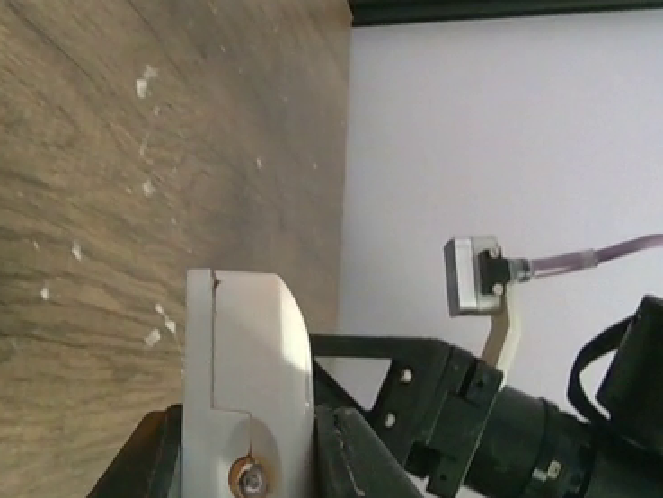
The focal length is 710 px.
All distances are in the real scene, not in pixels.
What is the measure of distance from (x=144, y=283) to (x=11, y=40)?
5.02 inches

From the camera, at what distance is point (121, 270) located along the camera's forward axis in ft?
0.92

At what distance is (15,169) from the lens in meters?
0.21

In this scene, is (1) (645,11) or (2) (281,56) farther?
(1) (645,11)

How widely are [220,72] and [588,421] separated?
10.45 inches

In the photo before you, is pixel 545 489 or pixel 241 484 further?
pixel 545 489

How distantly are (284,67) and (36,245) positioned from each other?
34.3 cm

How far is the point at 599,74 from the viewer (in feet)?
2.67

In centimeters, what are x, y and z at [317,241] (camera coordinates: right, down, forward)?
(-1.4, -0.7, 65.1)

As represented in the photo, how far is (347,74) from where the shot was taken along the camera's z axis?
0.80 metres

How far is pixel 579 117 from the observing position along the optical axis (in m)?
0.81

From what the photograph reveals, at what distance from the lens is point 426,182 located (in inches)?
32.32

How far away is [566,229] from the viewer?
0.79 metres

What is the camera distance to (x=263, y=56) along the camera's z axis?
473 millimetres

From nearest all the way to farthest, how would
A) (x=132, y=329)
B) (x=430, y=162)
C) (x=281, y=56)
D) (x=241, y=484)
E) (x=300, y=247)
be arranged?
(x=241, y=484) → (x=132, y=329) → (x=281, y=56) → (x=300, y=247) → (x=430, y=162)

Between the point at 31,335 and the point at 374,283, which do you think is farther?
the point at 374,283

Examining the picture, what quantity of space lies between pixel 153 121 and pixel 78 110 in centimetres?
6.3

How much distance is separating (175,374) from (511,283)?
17.5 centimetres

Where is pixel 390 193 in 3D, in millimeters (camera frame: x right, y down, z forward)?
(66, -65, 824)

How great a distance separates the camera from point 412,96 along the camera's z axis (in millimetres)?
844

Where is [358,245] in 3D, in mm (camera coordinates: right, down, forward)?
(29, -5, 818)

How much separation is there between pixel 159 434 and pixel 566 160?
781 mm

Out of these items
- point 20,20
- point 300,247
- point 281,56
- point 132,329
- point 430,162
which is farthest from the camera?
point 430,162
